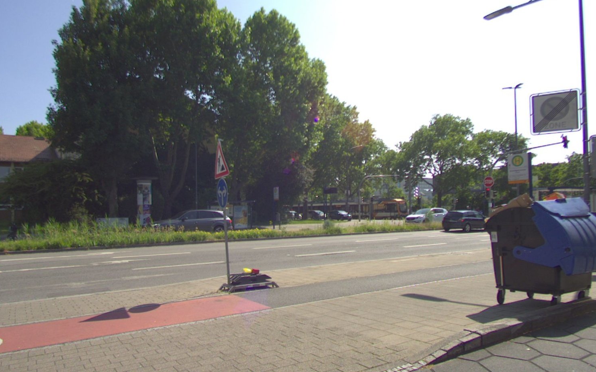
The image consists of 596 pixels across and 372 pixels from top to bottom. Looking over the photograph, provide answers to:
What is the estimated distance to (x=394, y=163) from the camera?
76729 mm

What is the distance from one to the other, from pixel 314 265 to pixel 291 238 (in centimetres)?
1001

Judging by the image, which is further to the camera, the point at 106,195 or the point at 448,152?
the point at 448,152

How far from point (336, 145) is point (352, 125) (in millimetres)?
6767

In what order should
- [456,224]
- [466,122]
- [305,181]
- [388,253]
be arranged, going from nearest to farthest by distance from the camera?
[388,253] < [456,224] < [305,181] < [466,122]

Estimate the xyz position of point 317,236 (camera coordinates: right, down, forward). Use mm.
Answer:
(1055, 2760, 22787)

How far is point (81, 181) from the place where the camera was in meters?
34.8

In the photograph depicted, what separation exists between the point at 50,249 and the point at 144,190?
708 inches

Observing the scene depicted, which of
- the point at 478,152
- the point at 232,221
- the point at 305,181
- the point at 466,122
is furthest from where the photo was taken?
the point at 466,122

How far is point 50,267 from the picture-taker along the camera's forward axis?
11.1 metres

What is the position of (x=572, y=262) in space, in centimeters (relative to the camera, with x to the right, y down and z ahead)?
(351, 97, 547)

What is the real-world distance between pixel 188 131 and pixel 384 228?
20.9 m

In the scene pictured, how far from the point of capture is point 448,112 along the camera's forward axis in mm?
81019

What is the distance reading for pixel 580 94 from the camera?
1105 cm

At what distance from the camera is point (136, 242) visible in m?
17.5

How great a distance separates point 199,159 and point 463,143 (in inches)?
1898

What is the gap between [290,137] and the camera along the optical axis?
38.0m

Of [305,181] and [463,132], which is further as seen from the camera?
[463,132]

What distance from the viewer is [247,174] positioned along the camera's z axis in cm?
4061

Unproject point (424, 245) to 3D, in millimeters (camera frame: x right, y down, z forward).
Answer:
(5527, 2555, 18116)

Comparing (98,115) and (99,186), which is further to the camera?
(99,186)

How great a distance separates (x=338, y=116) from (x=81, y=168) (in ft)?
110

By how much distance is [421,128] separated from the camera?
257ft
